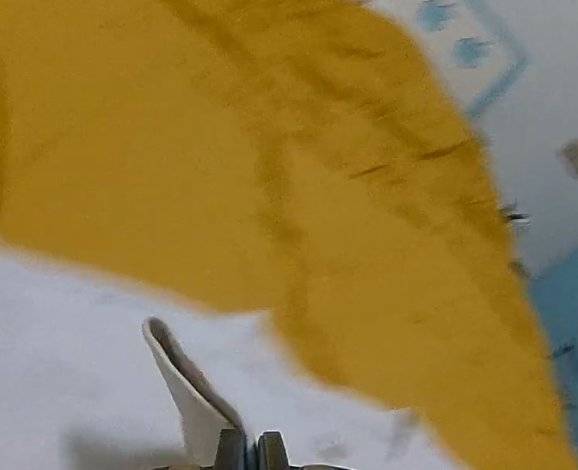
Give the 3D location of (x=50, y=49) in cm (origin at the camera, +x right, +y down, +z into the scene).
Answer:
(-20.1, -16.5, 44.4)

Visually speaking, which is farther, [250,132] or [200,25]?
[200,25]

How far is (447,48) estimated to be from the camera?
172.5 centimetres

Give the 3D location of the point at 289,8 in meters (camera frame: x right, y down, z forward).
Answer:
(0.005, -0.499, 1.190)

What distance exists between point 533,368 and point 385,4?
1232mm

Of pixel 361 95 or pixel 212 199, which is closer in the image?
pixel 212 199

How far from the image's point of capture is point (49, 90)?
402 mm

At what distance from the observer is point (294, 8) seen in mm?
1196

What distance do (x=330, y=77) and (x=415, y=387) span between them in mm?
765

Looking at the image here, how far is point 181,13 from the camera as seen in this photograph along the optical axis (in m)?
0.797

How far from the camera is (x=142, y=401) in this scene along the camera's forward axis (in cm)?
26.4

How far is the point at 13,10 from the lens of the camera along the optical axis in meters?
0.446

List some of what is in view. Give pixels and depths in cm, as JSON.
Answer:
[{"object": "white shirt", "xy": [39, 349], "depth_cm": 23.8}]

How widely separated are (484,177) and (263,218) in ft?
3.607

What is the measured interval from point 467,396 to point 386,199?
357 mm

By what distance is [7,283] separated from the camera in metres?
0.247

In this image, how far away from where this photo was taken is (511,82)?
1.775 meters

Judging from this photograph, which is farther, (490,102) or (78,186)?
(490,102)
